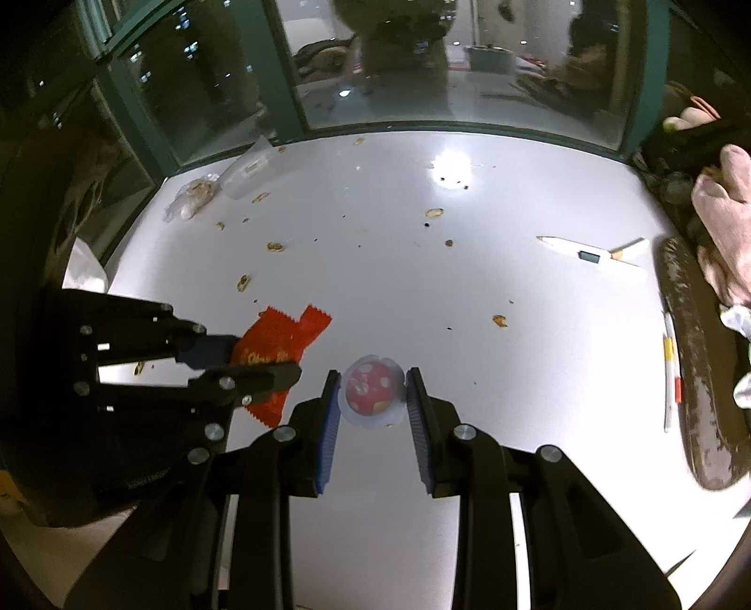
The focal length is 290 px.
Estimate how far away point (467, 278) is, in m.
0.321
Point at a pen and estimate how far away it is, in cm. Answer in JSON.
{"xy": [589, 256], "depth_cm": 30.2}
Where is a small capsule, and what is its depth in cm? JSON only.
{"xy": [371, 390], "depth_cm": 11.3}
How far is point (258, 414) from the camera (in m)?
0.151
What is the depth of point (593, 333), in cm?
25.6
